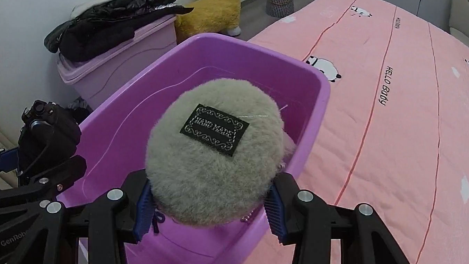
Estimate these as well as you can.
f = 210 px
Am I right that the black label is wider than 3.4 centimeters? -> No.
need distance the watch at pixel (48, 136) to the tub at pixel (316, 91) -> 31.1 centimeters.
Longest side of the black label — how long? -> 2.6 centimeters.
